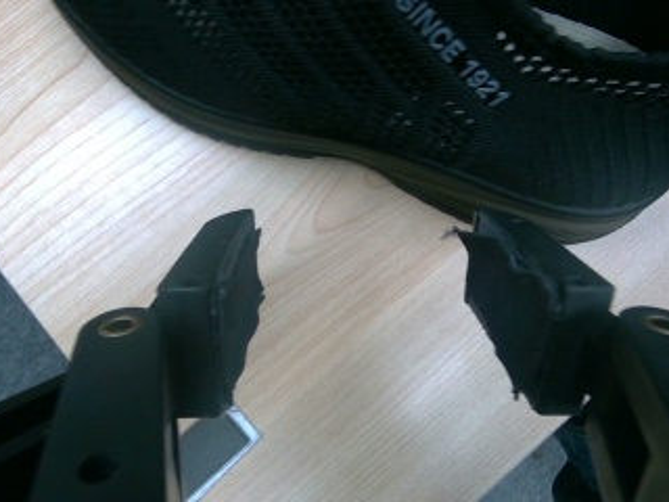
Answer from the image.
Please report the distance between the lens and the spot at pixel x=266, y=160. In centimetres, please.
20.1 centimetres.
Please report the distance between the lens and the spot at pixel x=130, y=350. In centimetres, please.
6.8 centimetres.
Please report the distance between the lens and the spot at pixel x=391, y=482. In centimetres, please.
18.7 centimetres.
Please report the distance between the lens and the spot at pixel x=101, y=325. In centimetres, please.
7.3 centimetres.
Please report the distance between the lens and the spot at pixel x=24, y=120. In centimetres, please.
20.5 centimetres.
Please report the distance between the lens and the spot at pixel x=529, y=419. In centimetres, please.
18.9 centimetres.
